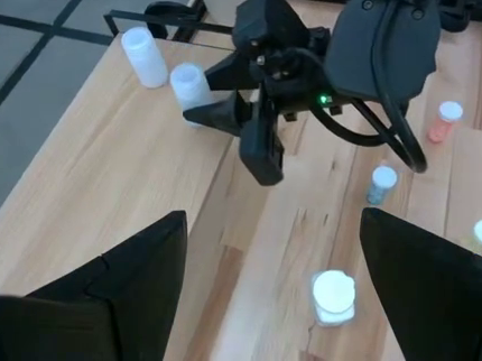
To tow the round white cap at <334, 286> toward the nearer side edge of the picture, do you pull it right?
=> Yes.
If the image were flipped so that left becomes right, which side of the round white cap at <334, 286> would the chunky white bottle at <140, 47> be on, left or right?
=> Right.
I want a half-size crop that excludes the chunky white bottle at <140, 47>. Which half do I discard, right or left?
=> Left.
